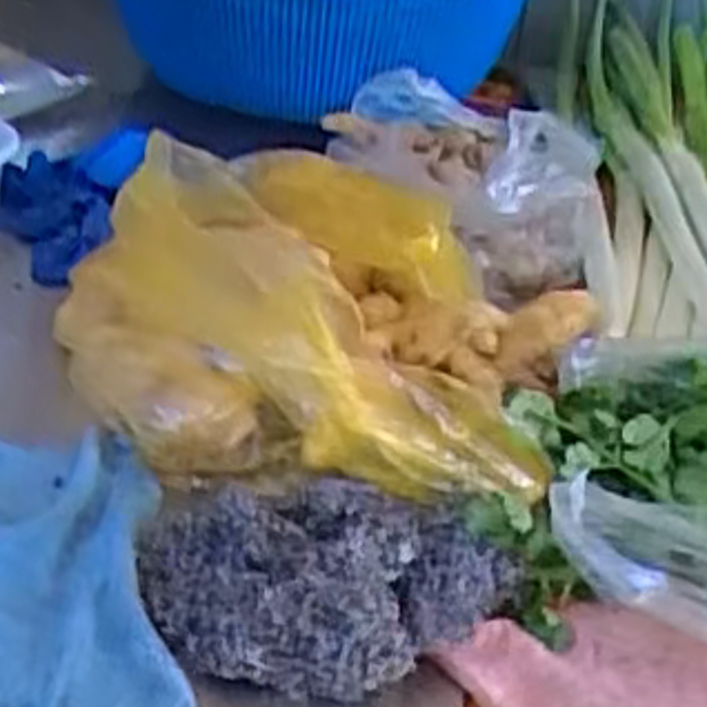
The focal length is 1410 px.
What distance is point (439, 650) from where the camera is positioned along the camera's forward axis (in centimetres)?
63.5

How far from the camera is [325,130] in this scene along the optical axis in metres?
1.044

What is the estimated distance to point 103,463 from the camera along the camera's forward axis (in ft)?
2.472

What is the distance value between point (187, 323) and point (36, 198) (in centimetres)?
28.6

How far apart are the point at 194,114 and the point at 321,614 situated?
2.031 feet

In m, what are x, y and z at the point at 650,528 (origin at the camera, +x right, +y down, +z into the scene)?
(0.140, 0.082, 0.663)

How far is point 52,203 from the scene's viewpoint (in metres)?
0.990

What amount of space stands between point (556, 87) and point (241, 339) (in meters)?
0.693

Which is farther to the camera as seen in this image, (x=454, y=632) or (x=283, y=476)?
(x=283, y=476)

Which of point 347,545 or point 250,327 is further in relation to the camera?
point 250,327

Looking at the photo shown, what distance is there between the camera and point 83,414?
77.4 centimetres

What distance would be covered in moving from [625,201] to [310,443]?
532 millimetres

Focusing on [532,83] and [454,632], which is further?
[532,83]

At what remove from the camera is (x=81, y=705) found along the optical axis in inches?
23.28

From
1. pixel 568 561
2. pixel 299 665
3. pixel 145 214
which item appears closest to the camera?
pixel 299 665

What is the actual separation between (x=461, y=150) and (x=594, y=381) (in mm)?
376

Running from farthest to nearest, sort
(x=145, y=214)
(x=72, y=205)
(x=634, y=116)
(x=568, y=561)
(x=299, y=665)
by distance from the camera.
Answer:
1. (x=634, y=116)
2. (x=72, y=205)
3. (x=145, y=214)
4. (x=568, y=561)
5. (x=299, y=665)

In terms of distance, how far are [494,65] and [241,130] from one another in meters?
0.255

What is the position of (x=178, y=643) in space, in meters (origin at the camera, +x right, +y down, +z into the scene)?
(-0.078, 0.129, 0.620)

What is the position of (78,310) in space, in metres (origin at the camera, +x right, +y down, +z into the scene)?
(-0.169, -0.026, 0.874)

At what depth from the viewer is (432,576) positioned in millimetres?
644

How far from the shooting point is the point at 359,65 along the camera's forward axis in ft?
3.724

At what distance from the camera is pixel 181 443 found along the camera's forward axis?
728 mm
